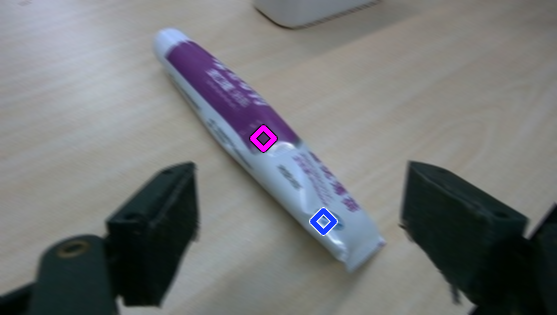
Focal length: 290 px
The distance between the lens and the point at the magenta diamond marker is 6.0 inches.
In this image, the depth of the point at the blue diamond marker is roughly 5.0 inches.
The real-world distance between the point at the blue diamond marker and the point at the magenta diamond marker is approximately 2.1 inches.
